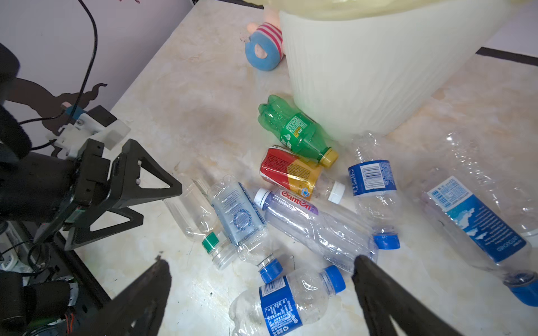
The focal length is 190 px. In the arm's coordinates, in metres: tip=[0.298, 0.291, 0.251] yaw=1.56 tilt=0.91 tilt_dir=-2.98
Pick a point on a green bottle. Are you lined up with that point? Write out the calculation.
Green bottle: at (298, 131)
Going straight down, the gripper lands at: (291, 255)
Offset right in the image ~ 0.027 m
Offset up in the image ~ 0.173 m
Image right, in the arm's axes = (cos(yaw), sin(yaw)) = (cos(1.56), sin(1.56)) = (0.011, 1.000)
Image up, in the arm's axes = (-sin(yaw), cos(yaw)) = (-1.000, 0.011)
Move = offset right * image right + offset up * image up = 0.027 * (0.011, 1.000) + 0.173 * (-1.000, 0.011) = (-0.173, 0.029) m
Goal = tip + move = (0.298, 0.291) + (-0.173, 0.029) = (0.125, 0.320) m
Distance to move = sqrt((-0.173)**2 + 0.029**2) = 0.175 m
Lined up (within 0.02 m)? 0.175 >= 0.02, so no
